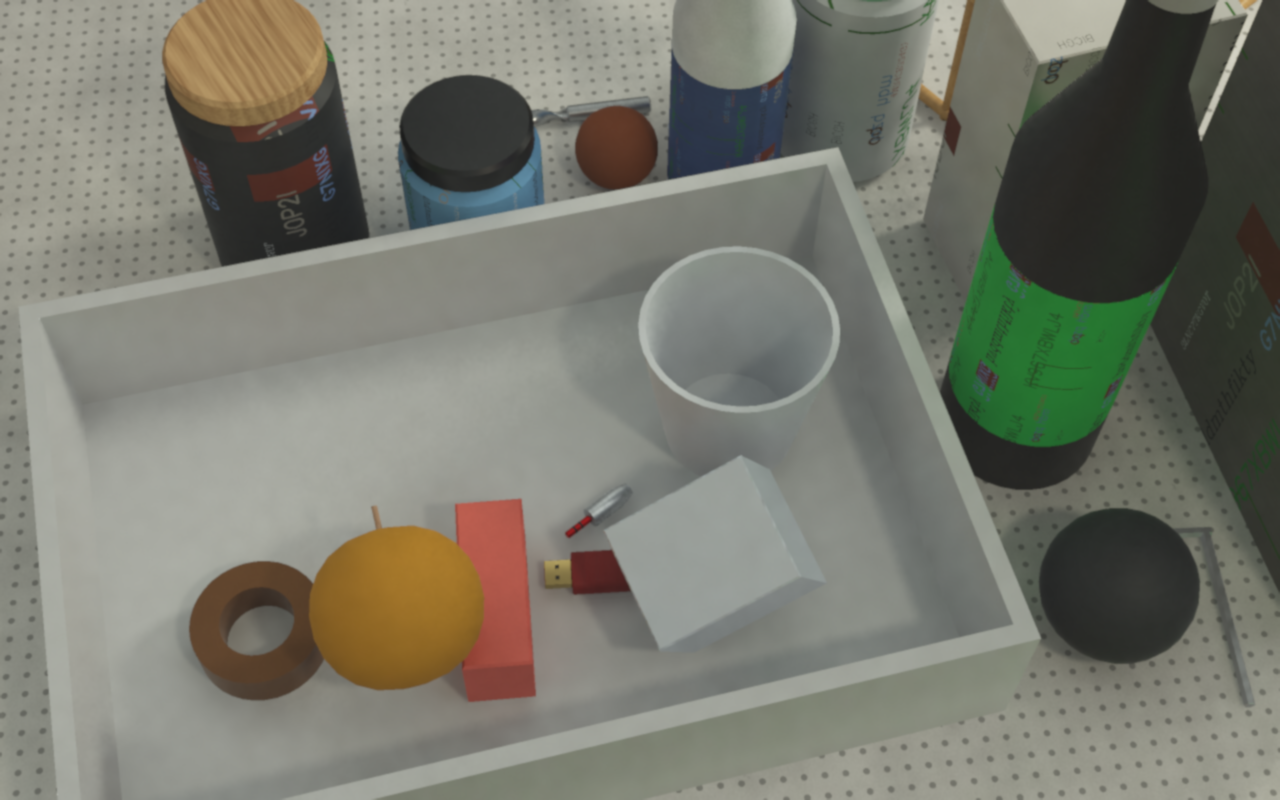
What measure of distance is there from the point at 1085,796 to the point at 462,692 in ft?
0.88

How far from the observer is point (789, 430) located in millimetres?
758

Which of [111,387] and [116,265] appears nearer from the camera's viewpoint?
[111,387]

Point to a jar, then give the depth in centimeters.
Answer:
[263, 128], 74.3 centimeters

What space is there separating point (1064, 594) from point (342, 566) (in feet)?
0.98

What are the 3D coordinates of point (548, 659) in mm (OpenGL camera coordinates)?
(-40, -113, -749)

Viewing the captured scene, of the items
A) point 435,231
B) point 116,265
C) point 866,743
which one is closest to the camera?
point 866,743

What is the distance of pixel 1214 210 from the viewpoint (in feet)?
2.50

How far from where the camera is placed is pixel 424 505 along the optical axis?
0.79 m

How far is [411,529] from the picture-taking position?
68.5 centimetres

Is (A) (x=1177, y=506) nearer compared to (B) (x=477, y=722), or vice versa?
(B) (x=477, y=722)

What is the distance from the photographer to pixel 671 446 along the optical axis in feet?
2.62

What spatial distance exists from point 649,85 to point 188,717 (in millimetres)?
415

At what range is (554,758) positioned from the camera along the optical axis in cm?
65.3

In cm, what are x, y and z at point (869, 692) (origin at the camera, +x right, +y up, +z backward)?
(9.1, -11.6, -68.0)

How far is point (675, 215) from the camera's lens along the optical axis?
2.656 feet

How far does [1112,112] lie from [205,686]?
1.446 feet

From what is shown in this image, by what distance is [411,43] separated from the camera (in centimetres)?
94.6
